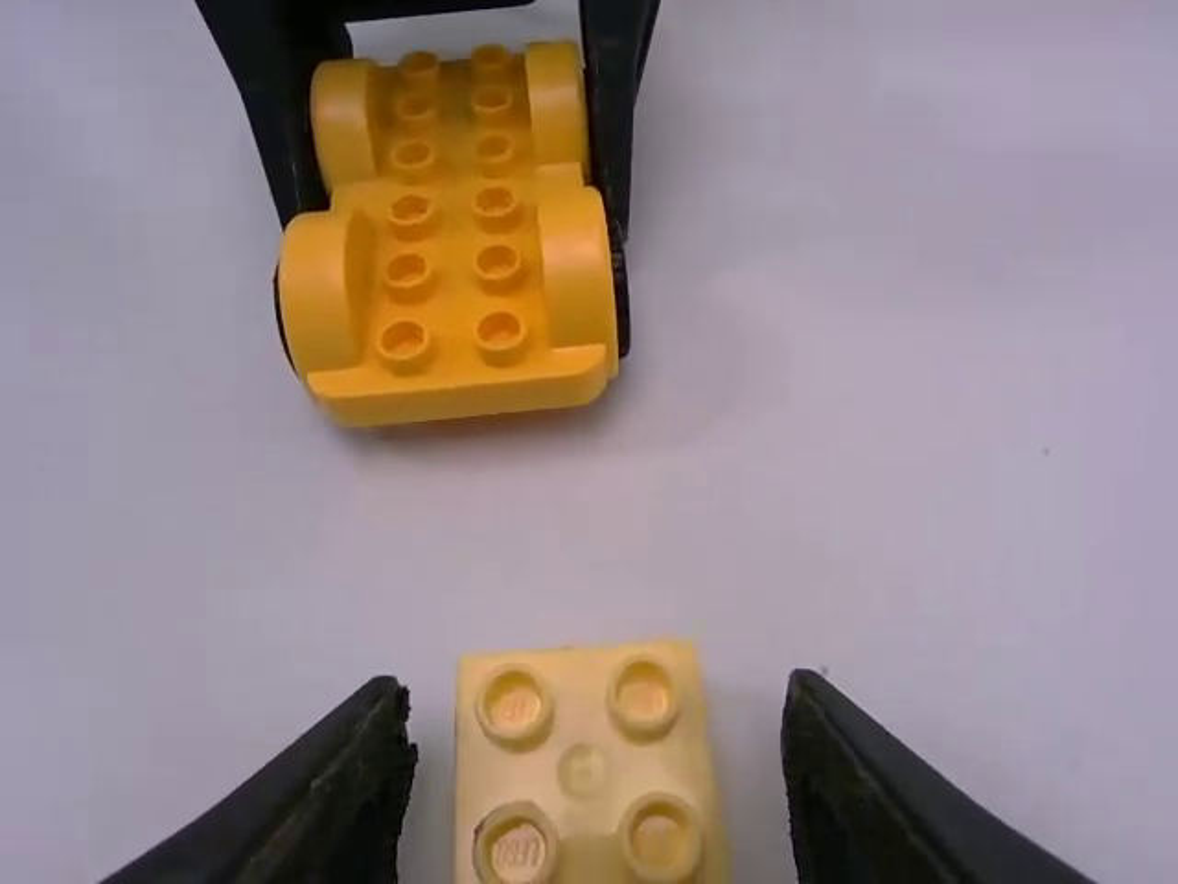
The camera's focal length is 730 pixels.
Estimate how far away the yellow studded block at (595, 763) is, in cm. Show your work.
True size ≈ 3.0 cm
Edges: (457, 763), (709, 763)
Size in the image = 709 - 457 = 252 px
Distance from the camera = focal length × true size / size in the image = 730 × 3.0 / 252 = 8.7 cm
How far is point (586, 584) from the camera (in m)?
0.122
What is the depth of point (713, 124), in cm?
19.5
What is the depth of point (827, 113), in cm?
19.8
